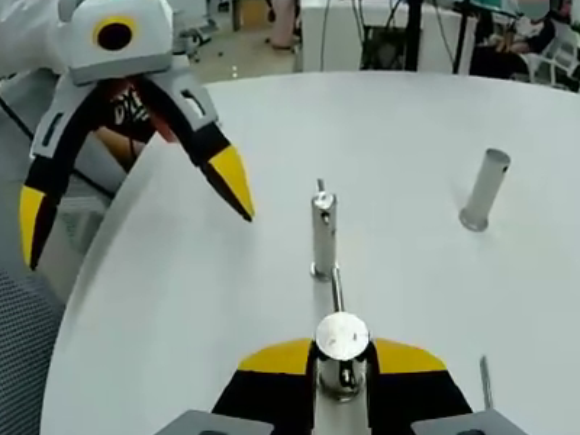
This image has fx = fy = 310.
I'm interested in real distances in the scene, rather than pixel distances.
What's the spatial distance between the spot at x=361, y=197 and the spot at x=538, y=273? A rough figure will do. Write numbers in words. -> sixteen centimetres
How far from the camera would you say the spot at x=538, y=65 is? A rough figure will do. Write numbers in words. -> one hundred forty-nine centimetres
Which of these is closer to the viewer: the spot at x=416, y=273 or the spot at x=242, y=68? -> the spot at x=416, y=273
